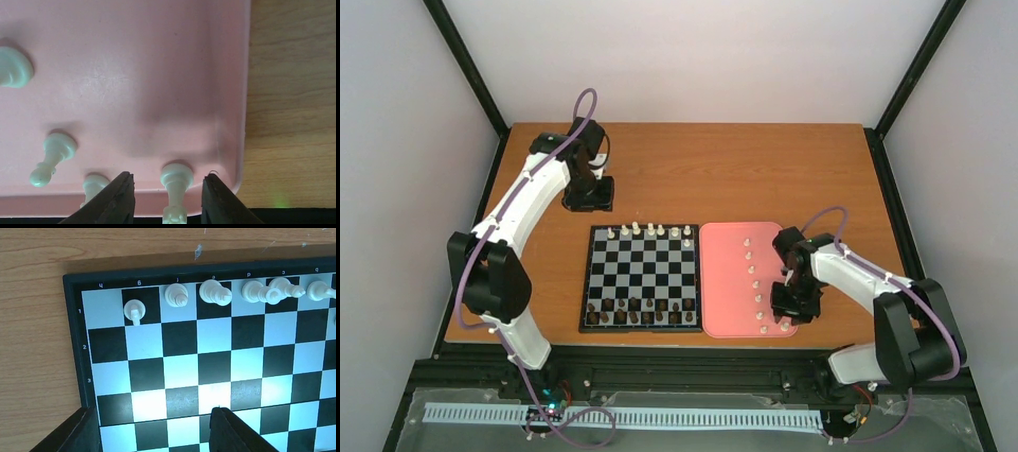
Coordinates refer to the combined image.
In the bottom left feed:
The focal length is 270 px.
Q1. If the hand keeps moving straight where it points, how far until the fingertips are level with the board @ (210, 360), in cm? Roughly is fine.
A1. 14

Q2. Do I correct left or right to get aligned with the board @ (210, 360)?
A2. right

